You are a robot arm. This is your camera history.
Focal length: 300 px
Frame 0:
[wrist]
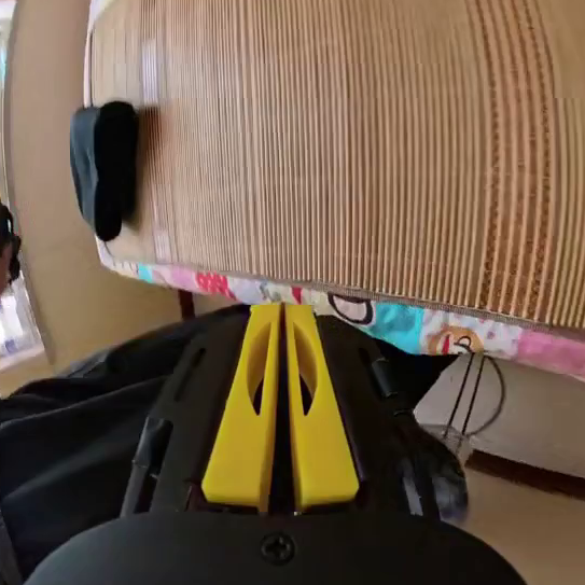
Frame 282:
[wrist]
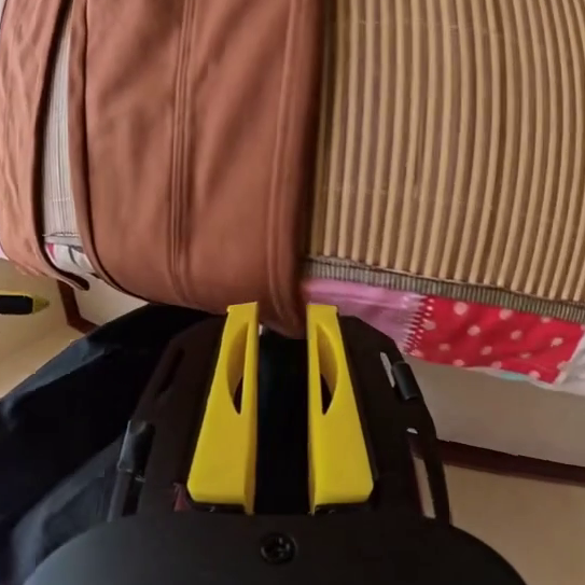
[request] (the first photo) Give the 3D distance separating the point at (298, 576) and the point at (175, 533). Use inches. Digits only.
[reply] 1
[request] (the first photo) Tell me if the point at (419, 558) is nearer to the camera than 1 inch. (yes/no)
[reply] no
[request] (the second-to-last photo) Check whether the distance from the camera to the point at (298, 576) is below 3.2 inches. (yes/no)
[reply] yes
